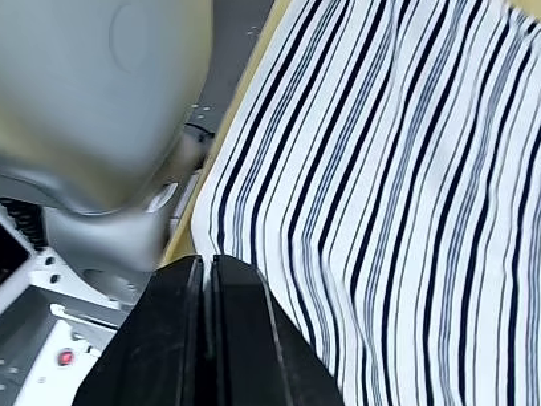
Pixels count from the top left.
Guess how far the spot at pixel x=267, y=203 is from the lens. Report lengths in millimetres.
199 millimetres
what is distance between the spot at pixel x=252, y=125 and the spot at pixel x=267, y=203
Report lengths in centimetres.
4.4 centimetres
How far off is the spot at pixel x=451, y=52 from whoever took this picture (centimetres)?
28.8 centimetres
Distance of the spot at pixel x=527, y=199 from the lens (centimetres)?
23.0 centimetres
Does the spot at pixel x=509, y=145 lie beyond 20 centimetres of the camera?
yes
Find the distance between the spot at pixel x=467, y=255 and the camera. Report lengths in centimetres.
21.2 centimetres
